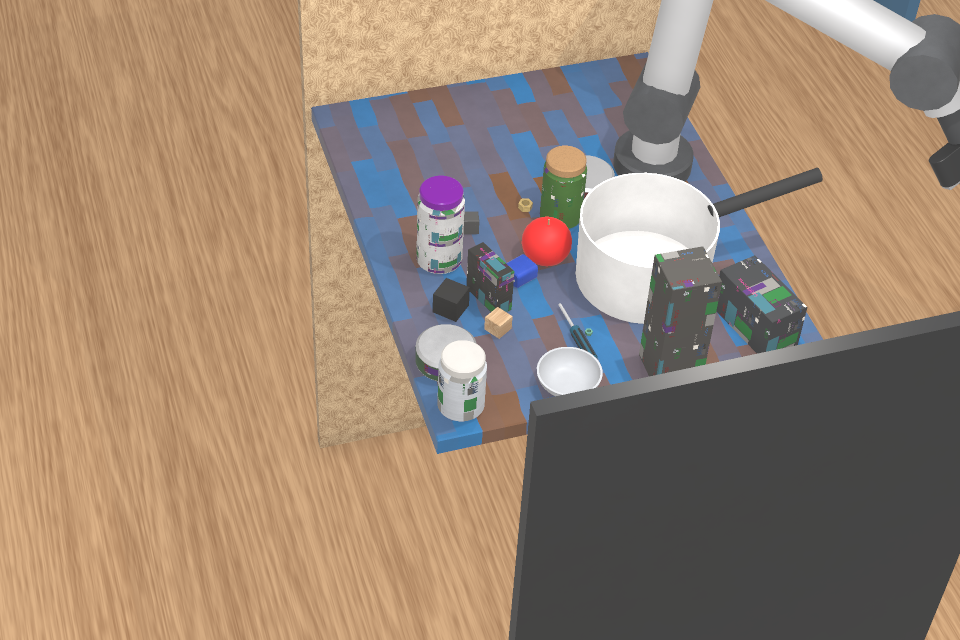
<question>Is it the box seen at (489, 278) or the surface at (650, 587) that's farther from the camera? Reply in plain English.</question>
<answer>The box seen at (489, 278), it's more distant.</answer>
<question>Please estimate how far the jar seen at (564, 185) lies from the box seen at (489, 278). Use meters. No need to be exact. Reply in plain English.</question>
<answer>They're about 0.2m apart.</answer>
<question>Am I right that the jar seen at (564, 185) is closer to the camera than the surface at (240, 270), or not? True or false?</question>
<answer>True</answer>
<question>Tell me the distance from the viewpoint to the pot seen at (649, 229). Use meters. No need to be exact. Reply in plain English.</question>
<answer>2.6m, roughly.</answer>
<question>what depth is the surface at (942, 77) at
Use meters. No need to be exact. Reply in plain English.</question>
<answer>The camera is 2.3m from the surface at (942, 77).</answer>
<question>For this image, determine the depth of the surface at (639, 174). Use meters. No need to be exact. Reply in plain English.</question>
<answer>2.5m or so.</answer>
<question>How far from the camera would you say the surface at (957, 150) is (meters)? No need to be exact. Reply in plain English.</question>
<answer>About 2.4m.</answer>
